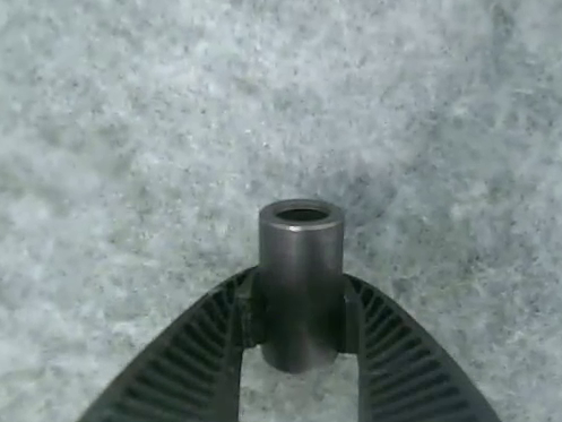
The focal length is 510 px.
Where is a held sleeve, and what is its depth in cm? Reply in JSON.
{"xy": [300, 238], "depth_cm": 10.8}
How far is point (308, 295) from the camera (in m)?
0.112
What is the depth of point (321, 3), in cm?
14.1
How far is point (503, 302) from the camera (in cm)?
14.5
